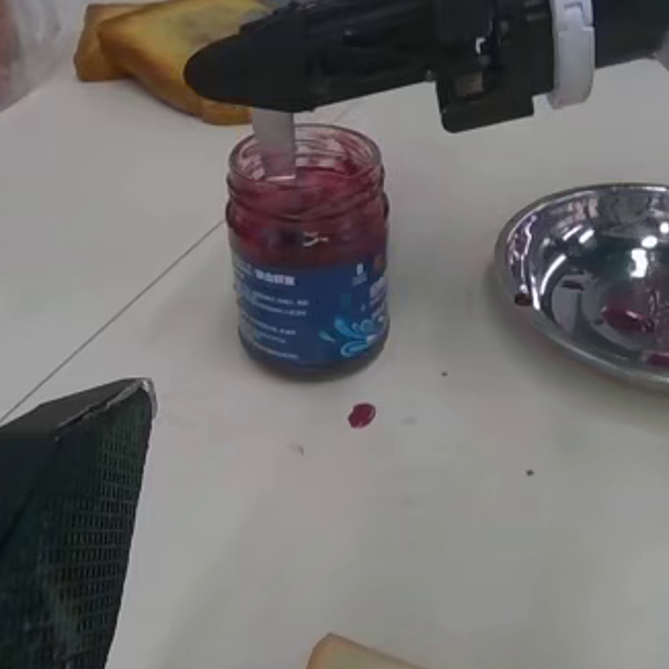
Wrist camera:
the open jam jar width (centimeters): 5.4
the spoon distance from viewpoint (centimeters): 26.7
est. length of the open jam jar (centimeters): 9.0
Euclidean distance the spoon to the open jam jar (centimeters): 3.6
